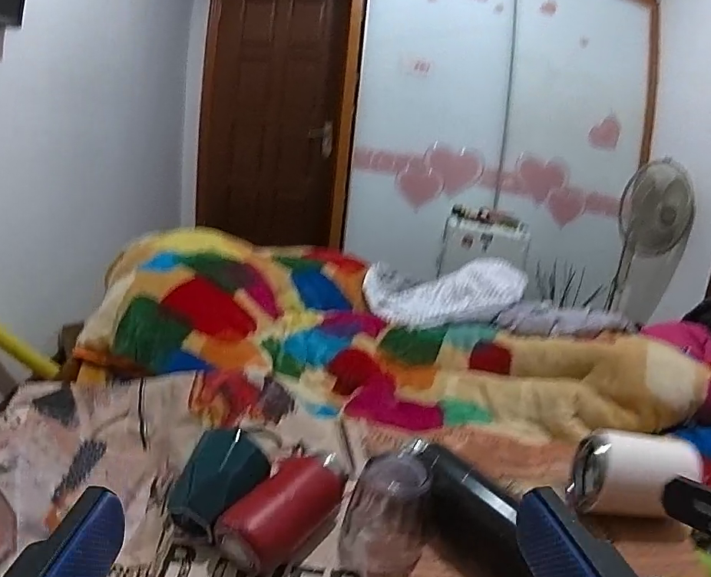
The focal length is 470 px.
farther of pixel 194,201 and pixel 363,525 = pixel 194,201
spatial distance pixel 140,341 to pixel 363,525 (metres) = 0.6
estimated 3D distance, pixel 194,201 to pixel 611,259 (metres) = 2.5
